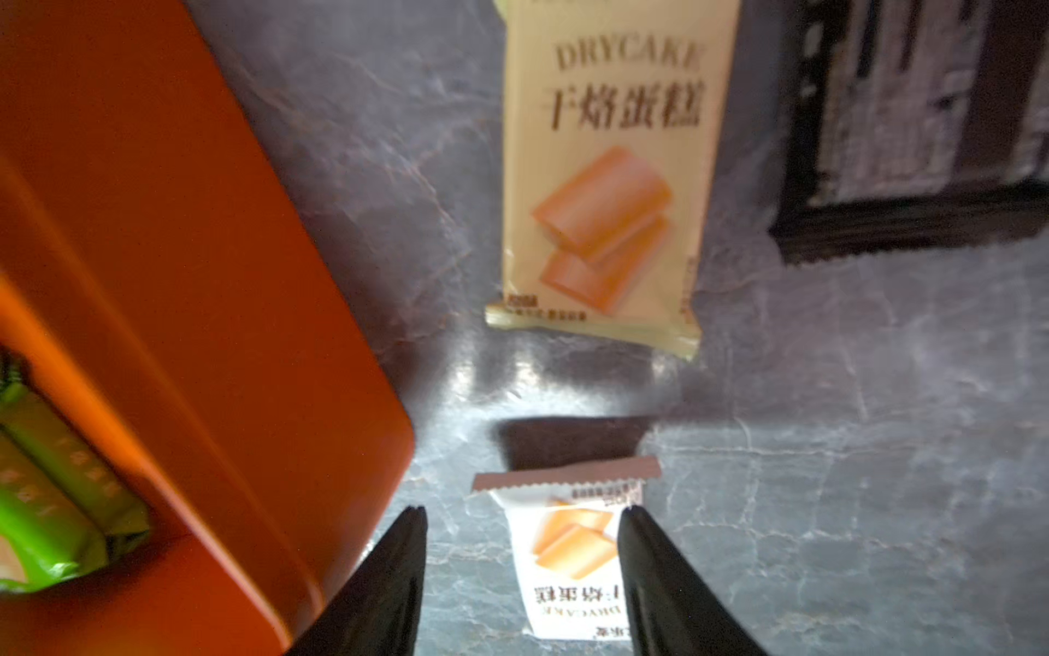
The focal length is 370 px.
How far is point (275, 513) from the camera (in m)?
0.075
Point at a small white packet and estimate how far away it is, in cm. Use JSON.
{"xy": [563, 504], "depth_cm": 11.0}
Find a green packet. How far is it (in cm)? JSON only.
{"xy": [100, 481], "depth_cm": 14.9}
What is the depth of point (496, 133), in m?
0.091
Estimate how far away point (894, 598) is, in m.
0.126
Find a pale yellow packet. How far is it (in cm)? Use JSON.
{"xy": [617, 69], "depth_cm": 7.1}
